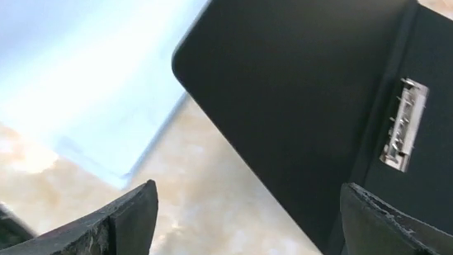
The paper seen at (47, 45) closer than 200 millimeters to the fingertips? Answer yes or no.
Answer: no
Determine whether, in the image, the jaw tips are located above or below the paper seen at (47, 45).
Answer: below
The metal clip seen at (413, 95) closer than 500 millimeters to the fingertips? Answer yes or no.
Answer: yes
